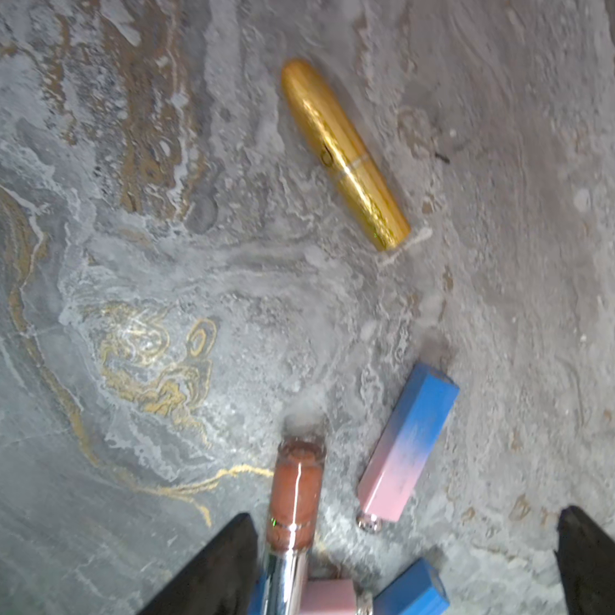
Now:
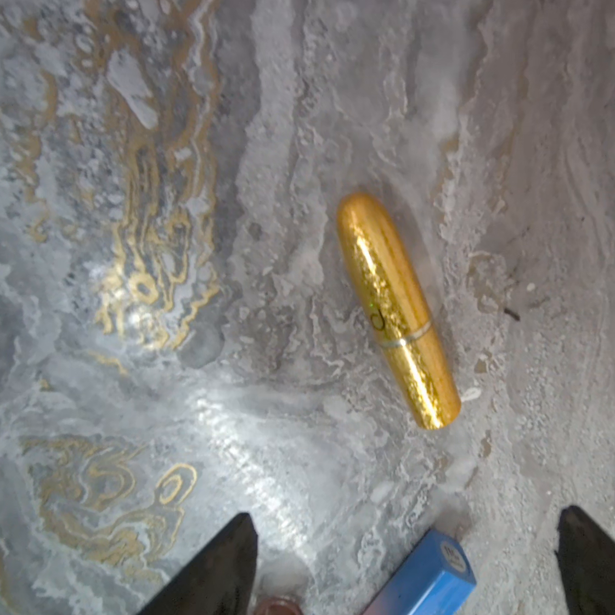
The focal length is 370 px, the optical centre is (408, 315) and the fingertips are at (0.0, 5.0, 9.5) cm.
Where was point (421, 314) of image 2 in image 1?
[358, 147]
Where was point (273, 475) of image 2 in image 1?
[276, 323]
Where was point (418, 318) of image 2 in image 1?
[357, 149]
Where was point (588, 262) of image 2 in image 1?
[496, 105]
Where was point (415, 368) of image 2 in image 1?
[362, 192]
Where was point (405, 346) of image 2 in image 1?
[350, 174]
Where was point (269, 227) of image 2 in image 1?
[235, 110]
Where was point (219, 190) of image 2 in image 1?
[193, 85]
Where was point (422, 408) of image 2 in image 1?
[374, 227]
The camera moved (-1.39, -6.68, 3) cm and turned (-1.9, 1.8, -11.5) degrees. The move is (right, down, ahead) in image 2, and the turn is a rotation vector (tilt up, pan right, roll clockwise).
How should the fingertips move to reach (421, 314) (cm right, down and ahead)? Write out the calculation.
Same point in image 1: (358, 147)
Lens distortion: small
With the camera's turn undone = (358, 147) rotated by (1.9, -1.8, 11.5) degrees = (382, 123)
Disparity in y = 123 - 314 = -191 px
Pixels from centre = 123 - 315 = -192 px
Depth = (focal length · move down - pixels from centre · move ahead) / disparity = (370 · (-6.68) - (-192) · 3) / (-191) = (-2471.6 - (-576)) / (-191) = -1895.6 / (-191) = 9.9 cm
Right of the camera = (x - centre x) · depth / focal length = (421 - 408) · 9.9 / 370 = 0.3 cm
Down from the camera = (y - centre y) · depth / focal length = (314 - 315) · 9.9 / 370 = 0.0 cm
Offset = (right, down, depth) - fingertips = (0.3, 0.0, 9.9) - (0.0, 5.0, 9.5) = (0.3, -5.0, 0.4) cm
If I closed now, would that point be between the fingertips? no
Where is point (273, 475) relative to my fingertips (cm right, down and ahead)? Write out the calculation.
Same point in image 1: (276, 323)
Lens distortion: small
With the camera's turn undone = (276, 323) rotated by (1.9, -1.8, 11.5) degrees = (265, 283)
Disparity in y = 283 - 475 = -192 px
Pixels from centre = 283 - 315 = -32 px
Depth = (focal length · move down - pixels from centre · move ahead) / disparity = (370 · (-6.68) - (-32) · 3) / (-192) = (-2471.6 - (-96)) / (-192) = -2375.6 / (-192) = 12.4 cm
Right of the camera ≈ -4.5 cm
Down from the camera ≈ 5.0 cm
Offset = (right, down, depth) - fingertips = (-4.5, 5.0, 12.4) - (0.0, 5.0, 9.5) = (-4.5, 0.0, 2.9) cm
If I closed now, would that point be between the fingertips? no
